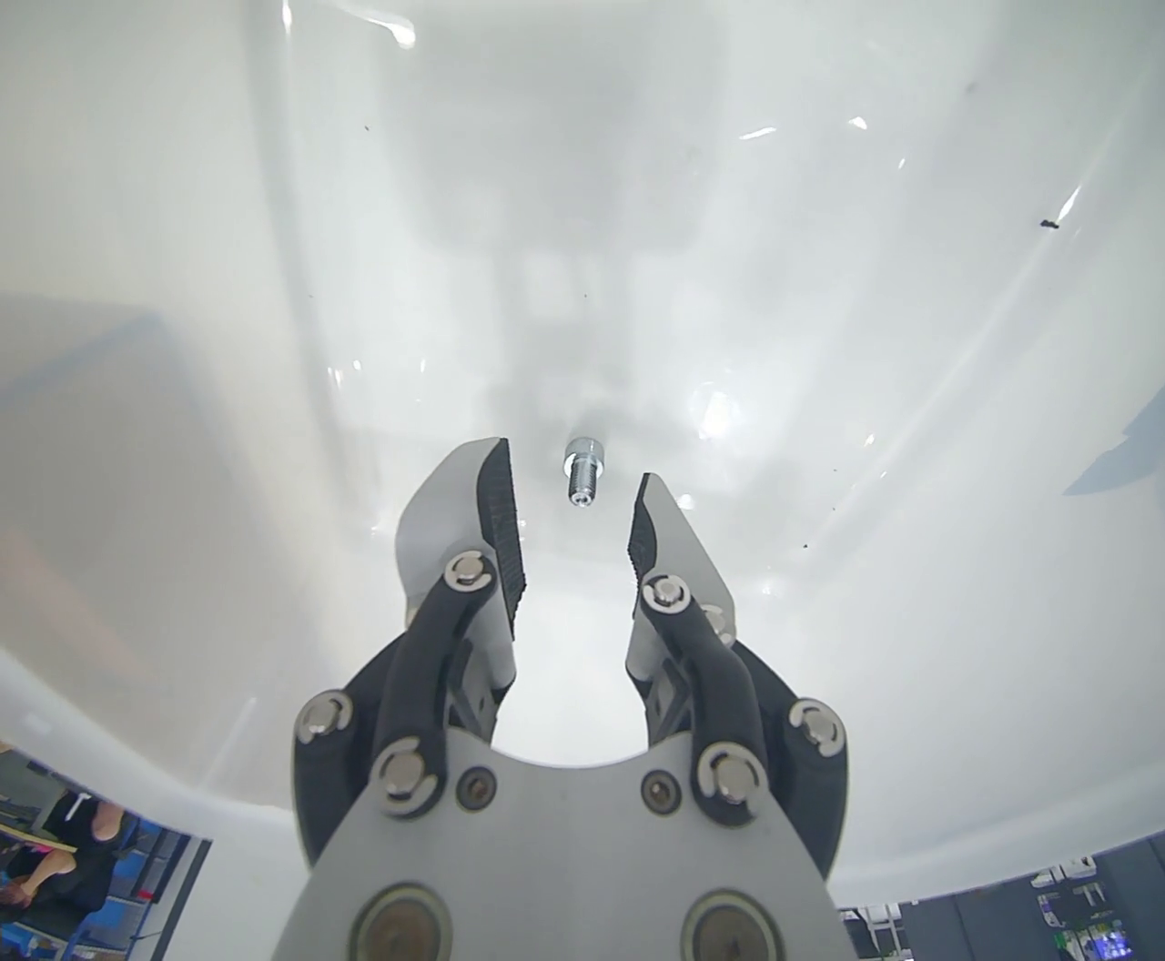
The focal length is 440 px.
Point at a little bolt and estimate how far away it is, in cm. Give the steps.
Location: (584, 474)
Edge pixels: (583, 437), (583, 507)
Size in pixels = 507 - 437 = 70 px
Real size ≈ 2.2 cm
Distance from the camera = focal length × real size / size in pixels = 440 × 2.2 / 70 = 13.8 cm
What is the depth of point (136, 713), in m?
0.086
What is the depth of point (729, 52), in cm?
7.7
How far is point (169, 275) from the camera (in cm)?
11.1
